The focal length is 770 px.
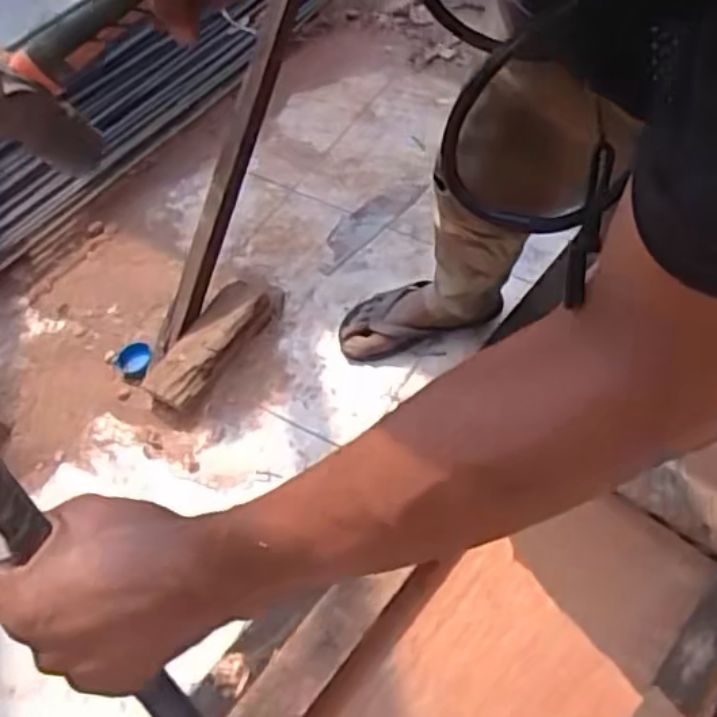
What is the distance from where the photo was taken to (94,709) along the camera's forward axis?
99.3 cm

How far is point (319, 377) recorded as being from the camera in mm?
1224

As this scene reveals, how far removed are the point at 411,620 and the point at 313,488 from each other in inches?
26.73

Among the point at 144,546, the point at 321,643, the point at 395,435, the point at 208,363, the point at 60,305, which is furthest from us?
the point at 60,305

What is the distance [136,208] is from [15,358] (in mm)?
341

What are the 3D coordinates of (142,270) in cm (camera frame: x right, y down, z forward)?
(-36.9, -15.7, 139.1)

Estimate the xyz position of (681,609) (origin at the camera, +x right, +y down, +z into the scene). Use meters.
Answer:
(0.387, 0.298, 0.901)

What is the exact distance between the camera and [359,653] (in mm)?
933

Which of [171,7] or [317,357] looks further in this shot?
[317,357]

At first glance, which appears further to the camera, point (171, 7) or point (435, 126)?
point (435, 126)

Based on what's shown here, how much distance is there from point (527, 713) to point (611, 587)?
0.179 metres

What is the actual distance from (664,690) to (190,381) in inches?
30.12

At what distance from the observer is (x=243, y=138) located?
117.6cm

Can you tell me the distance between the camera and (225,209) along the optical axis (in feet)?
3.952

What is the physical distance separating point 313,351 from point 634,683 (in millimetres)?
664

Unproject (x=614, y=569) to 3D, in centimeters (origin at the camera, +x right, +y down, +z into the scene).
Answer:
(32.3, 26.4, 95.3)

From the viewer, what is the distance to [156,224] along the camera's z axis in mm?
1464

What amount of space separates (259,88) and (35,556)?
899 mm

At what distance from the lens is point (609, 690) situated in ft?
2.851

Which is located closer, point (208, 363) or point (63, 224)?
point (208, 363)

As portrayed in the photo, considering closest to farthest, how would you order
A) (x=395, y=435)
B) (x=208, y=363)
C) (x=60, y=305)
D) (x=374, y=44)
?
(x=395, y=435)
(x=208, y=363)
(x=60, y=305)
(x=374, y=44)

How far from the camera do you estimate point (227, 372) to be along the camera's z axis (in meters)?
1.242

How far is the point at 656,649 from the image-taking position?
879 millimetres
